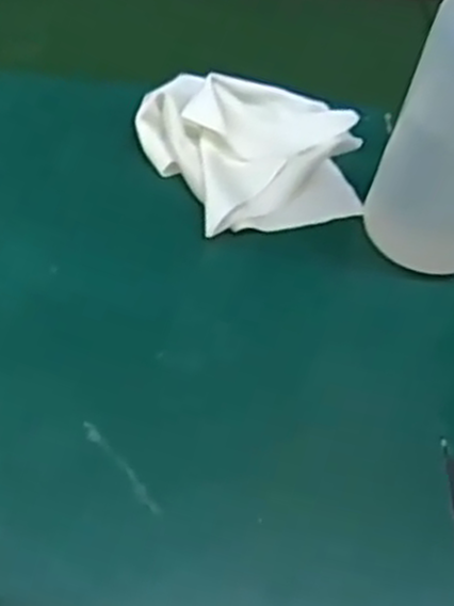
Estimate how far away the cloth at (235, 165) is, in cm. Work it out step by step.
Edges: (138, 141), (362, 141)
Physical size ≈ 13.8 cm
Size in pixels = 362 - 138 = 224 px
Focal length ≈ 830 px
Distance = focal length · physical size / size in pixels = 830 · 13.8 / 224 = 51.1 cm
